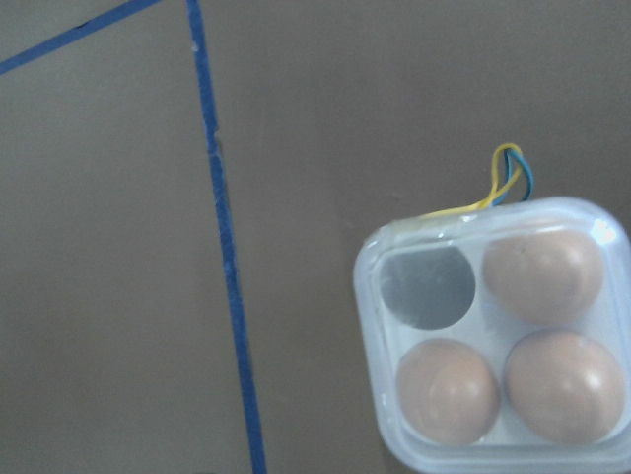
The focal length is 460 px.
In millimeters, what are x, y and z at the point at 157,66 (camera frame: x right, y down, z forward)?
(-109, -116, 312)

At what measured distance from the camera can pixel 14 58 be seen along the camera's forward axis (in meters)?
0.363

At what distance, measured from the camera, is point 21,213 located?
0.361 metres

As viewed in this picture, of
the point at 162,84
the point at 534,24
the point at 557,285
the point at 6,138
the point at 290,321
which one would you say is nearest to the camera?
the point at 557,285

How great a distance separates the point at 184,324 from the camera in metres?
0.304

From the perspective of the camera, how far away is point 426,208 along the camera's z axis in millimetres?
246

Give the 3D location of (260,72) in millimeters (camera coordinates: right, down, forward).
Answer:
(-35, -101, 283)

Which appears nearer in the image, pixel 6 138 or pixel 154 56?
pixel 154 56

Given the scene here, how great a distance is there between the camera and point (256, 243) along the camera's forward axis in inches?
11.18

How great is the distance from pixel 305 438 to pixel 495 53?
0.239m

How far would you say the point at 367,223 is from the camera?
258mm

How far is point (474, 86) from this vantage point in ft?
0.778

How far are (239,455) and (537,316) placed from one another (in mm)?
205

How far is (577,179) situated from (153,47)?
27.6 centimetres

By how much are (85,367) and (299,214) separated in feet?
0.674

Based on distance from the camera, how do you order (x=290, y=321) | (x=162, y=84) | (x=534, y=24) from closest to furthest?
(x=534, y=24), (x=290, y=321), (x=162, y=84)

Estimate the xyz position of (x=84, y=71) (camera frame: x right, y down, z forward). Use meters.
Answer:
(-0.172, -0.121, 0.337)

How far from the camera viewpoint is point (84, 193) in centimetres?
33.7

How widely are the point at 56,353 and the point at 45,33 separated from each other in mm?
247

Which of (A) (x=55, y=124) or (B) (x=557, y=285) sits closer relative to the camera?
(B) (x=557, y=285)

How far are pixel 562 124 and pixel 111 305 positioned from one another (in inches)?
12.02

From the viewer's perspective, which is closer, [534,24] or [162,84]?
[534,24]

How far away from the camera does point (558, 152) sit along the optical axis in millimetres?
223
